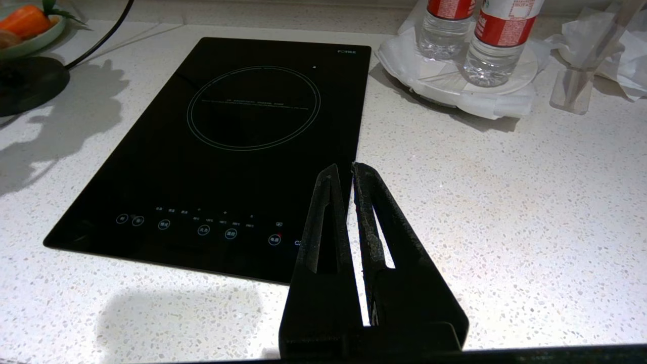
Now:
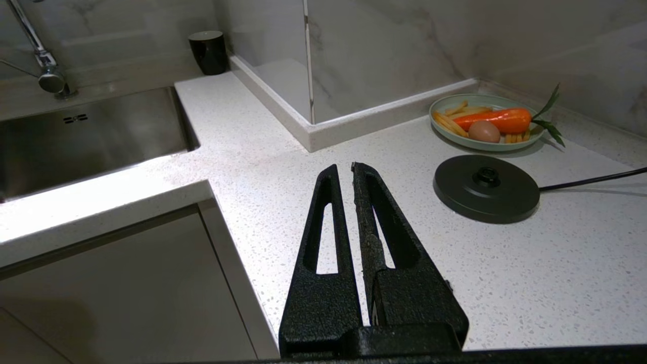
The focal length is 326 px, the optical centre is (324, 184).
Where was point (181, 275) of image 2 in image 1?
hidden
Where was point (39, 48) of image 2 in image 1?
out of view
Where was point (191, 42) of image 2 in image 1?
out of view
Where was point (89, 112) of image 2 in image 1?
out of view
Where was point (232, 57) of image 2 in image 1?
out of view
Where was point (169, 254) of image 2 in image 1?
hidden
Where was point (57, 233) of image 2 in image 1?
out of view
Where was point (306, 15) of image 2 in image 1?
out of view
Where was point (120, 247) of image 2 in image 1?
out of view
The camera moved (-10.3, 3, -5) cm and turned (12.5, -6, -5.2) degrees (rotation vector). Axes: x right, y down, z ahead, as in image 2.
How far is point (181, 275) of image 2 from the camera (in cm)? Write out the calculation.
Match in image 1: hidden, so can't triangulate
Depth ≈ 61.6 cm
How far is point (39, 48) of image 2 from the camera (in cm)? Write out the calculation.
Match in image 1: out of view, so can't triangulate
Depth ≈ 72.9 cm
